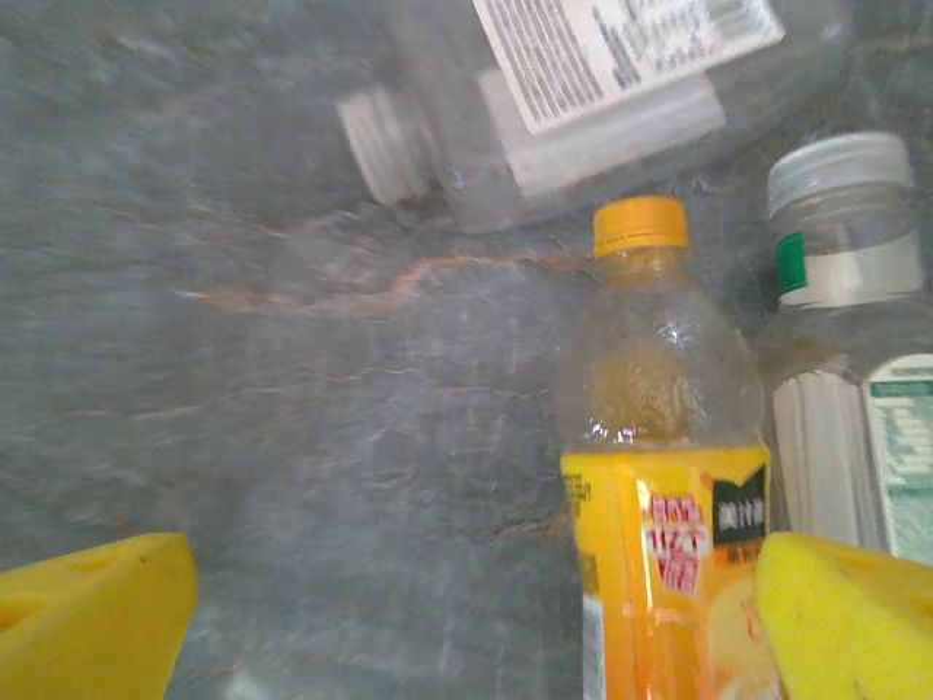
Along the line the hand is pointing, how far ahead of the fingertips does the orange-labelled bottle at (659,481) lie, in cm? 5.4 centimeters.
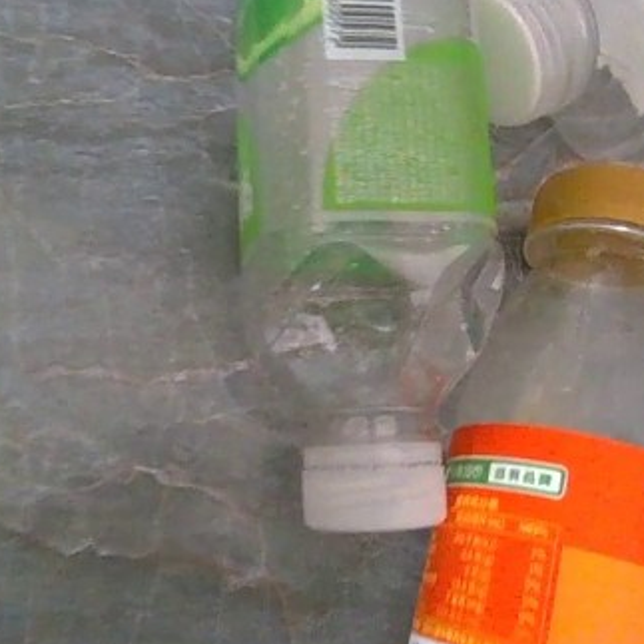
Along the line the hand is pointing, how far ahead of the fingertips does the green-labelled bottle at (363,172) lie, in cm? 8.7 centimeters.
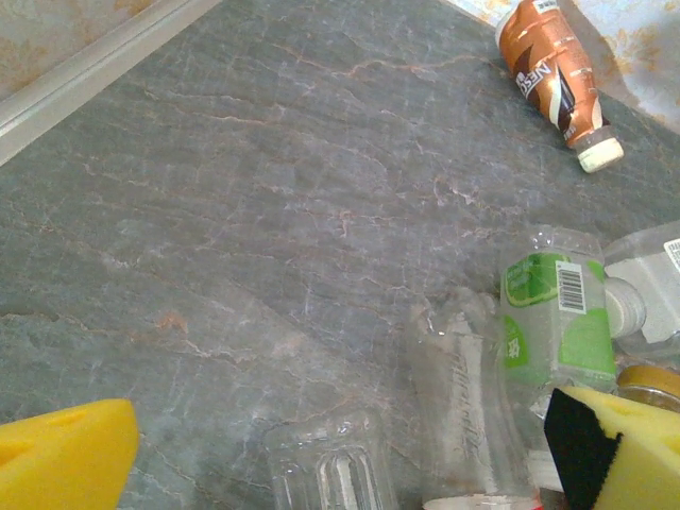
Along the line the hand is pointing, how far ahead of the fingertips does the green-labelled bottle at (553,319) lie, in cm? 14.0 centimeters.
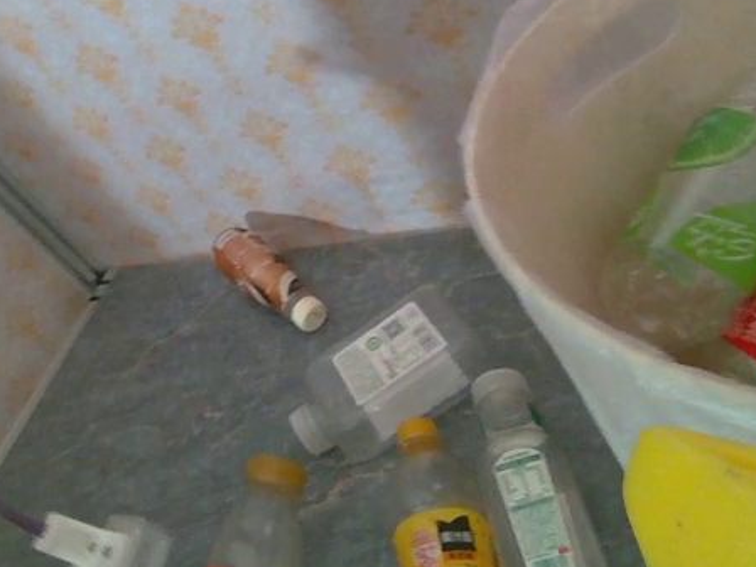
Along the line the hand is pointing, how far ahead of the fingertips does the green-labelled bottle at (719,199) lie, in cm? 19.9 centimeters.
